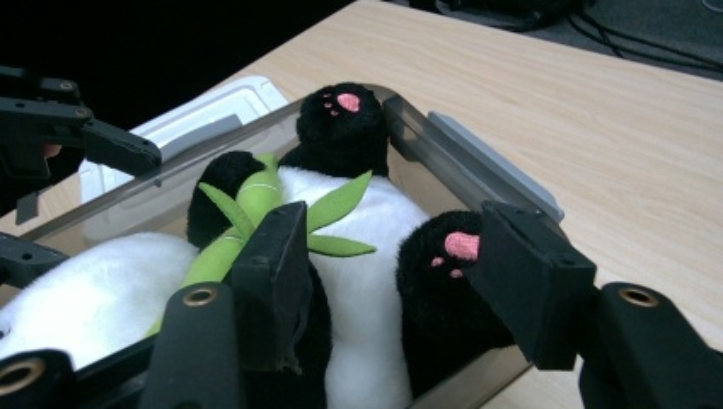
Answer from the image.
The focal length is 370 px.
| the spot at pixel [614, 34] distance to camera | 57.0 inches |
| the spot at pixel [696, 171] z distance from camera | 10.9 inches |
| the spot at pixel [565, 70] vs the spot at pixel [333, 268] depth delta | 9.6 inches |
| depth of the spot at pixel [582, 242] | 10.1 inches |
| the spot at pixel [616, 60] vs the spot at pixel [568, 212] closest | the spot at pixel [568, 212] |
